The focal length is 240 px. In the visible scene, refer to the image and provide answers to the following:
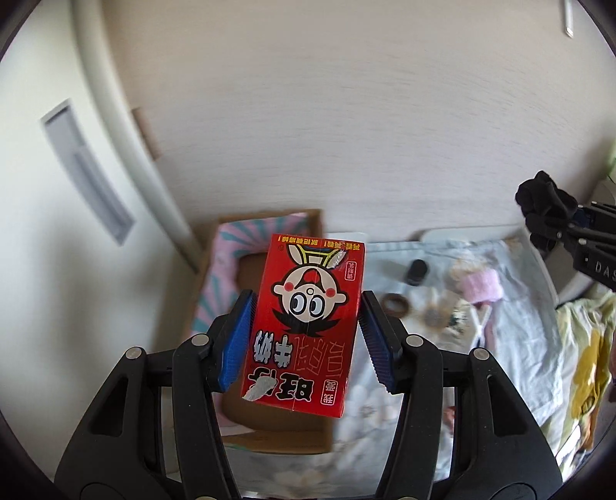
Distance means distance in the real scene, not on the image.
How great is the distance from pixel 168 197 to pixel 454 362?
37.6 cm

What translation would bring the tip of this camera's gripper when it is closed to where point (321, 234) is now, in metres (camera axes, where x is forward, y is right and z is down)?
(0.188, 0.018, -0.037)

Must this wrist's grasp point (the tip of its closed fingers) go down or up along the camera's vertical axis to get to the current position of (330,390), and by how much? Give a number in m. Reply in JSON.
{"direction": "down", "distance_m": 0.031}

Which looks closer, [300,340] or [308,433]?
[300,340]

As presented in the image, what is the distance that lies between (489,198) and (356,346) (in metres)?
0.330

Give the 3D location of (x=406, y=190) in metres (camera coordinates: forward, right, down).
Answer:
(0.324, 0.145, -0.068)

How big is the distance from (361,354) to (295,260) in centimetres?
25.9

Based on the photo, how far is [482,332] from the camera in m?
0.275

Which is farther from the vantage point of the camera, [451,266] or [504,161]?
[451,266]

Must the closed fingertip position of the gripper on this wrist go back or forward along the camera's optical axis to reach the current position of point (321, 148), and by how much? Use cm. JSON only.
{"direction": "forward", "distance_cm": 15.1}

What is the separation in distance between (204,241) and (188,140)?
8.05 inches

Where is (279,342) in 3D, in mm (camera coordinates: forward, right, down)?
(95, -13, 46)

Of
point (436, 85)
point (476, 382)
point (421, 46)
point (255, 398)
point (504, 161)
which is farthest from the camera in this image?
point (504, 161)

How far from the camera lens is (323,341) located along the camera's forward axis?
0.308 feet

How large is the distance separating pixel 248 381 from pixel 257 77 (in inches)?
10.59

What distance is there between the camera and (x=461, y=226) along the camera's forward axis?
37.5cm

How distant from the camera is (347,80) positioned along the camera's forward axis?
213mm

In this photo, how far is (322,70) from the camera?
0.676 ft

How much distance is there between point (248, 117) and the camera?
0.250m

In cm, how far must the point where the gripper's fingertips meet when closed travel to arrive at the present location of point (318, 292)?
3.1

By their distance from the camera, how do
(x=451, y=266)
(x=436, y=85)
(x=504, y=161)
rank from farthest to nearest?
(x=451, y=266)
(x=504, y=161)
(x=436, y=85)

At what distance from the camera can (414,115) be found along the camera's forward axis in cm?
23.6

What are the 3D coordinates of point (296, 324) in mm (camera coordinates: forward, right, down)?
(97, -5, 38)

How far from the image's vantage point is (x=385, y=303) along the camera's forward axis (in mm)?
343

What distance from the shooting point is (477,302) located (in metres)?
0.296

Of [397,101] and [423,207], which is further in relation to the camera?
[423,207]

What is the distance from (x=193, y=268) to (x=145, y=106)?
0.992 ft
